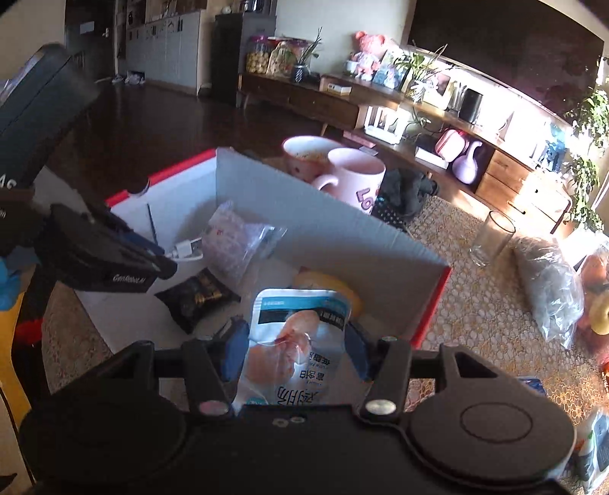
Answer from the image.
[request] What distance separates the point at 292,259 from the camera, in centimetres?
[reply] Around 31.5 centimetres.
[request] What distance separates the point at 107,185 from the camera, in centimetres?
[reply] Around 127.8 centimetres.
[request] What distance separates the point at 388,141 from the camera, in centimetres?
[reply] Around 164.4 centimetres.
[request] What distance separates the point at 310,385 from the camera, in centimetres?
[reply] Around 11.4 centimetres.
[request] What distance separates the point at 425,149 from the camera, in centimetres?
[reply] Around 150.4 centimetres.
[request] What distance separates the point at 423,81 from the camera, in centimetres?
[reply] Around 132.0 centimetres.
